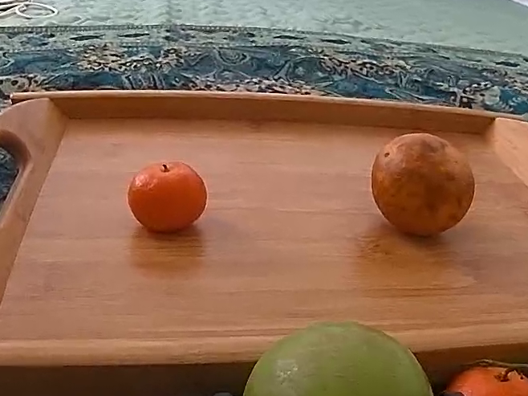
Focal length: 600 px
Prompt: Starting from the centre of the picture, which direction leads away from the larger mottled orange near (422, 184), right or left?
Response: left

Prompt: If the column index for the small tangerine near (168, 196) were accidentally copied from the larger mottled orange near (422, 184), would it be too large or too small, with columns numbered left to right?
Response: too large

Prompt: After spinning the image a full circle, would the small tangerine near (168, 196) lie right or left of centre?
Response: left

